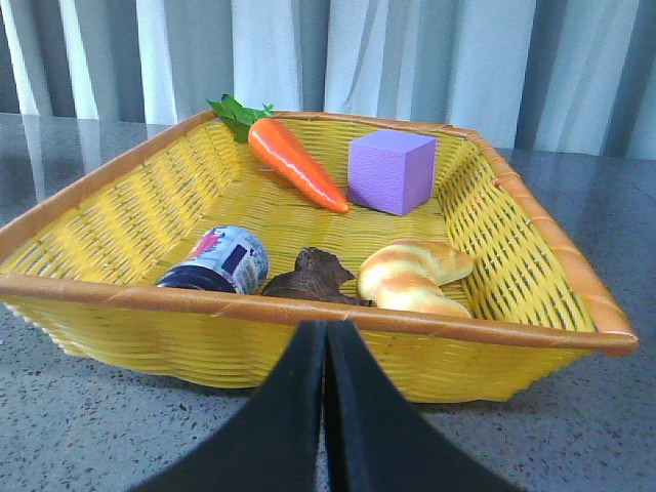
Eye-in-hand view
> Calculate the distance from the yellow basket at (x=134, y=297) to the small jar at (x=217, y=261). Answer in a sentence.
distance from the yellow basket at (x=134, y=297) to the small jar at (x=217, y=261) is roughly 7.5 centimeters
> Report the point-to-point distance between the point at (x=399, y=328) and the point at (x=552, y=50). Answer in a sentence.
The actual distance between the point at (x=399, y=328) and the point at (x=552, y=50) is close to 62.7 centimeters.
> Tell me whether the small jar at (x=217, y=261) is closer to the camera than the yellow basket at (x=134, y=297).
no
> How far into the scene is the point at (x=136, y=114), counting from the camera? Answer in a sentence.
The estimated depth of the point at (x=136, y=114) from the camera is 78.2 centimeters.
